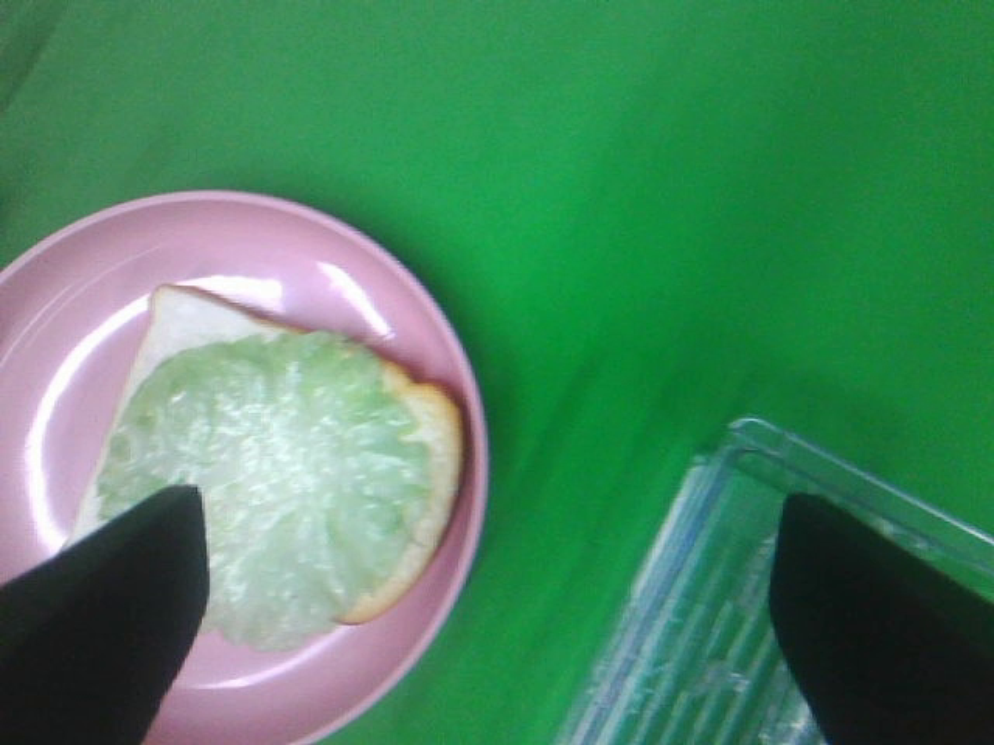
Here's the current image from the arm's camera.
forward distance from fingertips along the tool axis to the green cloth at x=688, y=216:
9 inches
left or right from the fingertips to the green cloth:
Right
